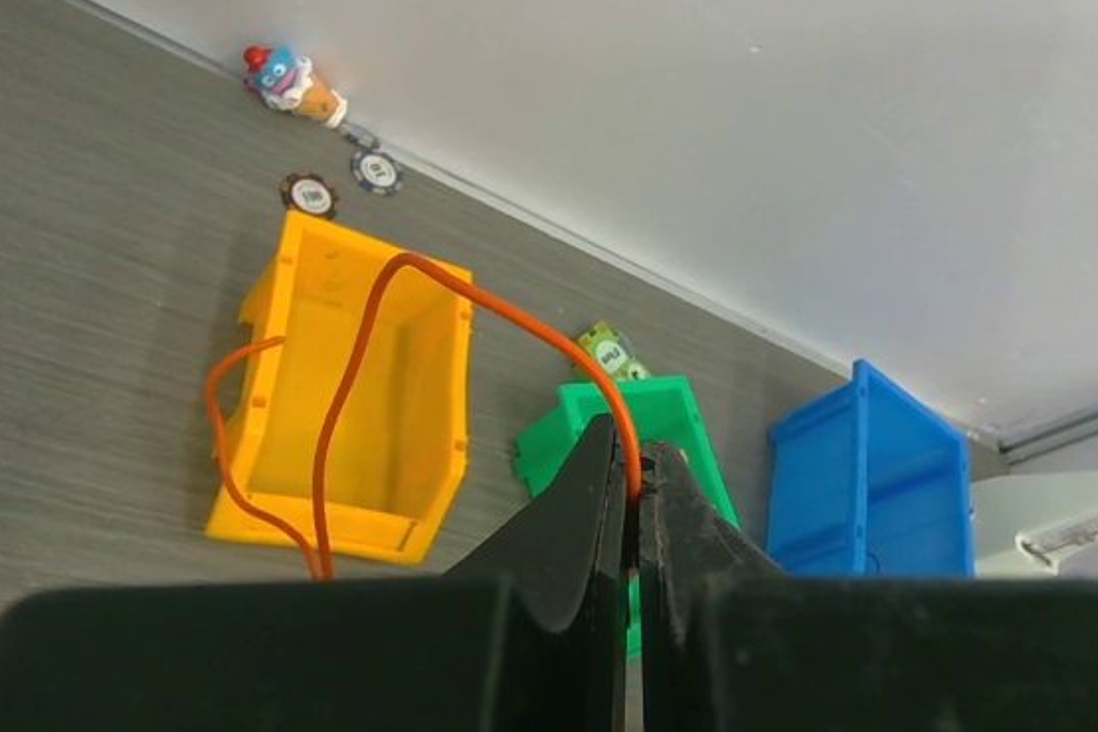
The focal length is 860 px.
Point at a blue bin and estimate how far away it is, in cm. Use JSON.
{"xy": [845, 481], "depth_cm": 68.8}
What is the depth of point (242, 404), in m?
0.443
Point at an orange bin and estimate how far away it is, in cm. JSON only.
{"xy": [396, 446], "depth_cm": 54.6}
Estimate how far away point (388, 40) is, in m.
0.600
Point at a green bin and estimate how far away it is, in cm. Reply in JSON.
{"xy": [659, 398], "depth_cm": 63.3}
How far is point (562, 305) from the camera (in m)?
0.710
